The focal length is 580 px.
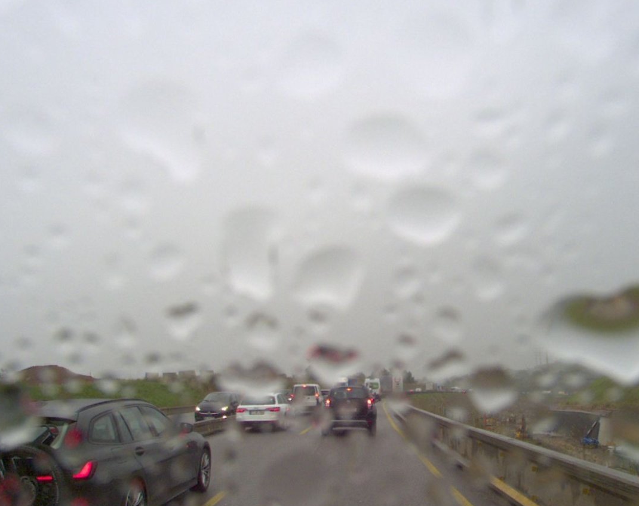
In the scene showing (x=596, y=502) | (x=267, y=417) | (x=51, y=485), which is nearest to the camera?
(x=51, y=485)

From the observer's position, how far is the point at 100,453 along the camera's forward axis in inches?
187

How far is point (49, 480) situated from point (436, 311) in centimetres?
6104

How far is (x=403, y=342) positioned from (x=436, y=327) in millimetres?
3951

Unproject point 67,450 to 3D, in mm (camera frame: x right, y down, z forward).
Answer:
(-1966, 1507, 4370)

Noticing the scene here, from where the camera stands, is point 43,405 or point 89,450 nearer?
point 89,450

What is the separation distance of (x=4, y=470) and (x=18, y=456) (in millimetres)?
164

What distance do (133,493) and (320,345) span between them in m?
13.4

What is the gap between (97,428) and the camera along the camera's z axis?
4.42m

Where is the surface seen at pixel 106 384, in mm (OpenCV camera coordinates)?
(-18164, 10986, 48770)

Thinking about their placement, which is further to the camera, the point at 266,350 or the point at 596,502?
the point at 266,350

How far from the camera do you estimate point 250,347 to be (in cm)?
2012

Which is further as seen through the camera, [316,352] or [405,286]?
[405,286]

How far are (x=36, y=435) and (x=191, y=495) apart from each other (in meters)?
3.79

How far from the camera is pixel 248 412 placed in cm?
1964

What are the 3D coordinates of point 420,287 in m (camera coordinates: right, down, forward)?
(11.11, 3.82, 63.67)

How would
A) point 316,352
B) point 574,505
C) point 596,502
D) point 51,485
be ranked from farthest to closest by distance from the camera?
1. point 316,352
2. point 574,505
3. point 596,502
4. point 51,485

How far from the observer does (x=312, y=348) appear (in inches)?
707

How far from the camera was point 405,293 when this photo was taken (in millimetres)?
63927

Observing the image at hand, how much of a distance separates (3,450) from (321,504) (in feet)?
13.8

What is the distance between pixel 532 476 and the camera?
6288 mm

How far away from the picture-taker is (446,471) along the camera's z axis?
32.9 feet

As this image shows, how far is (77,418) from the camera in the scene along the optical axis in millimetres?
4922
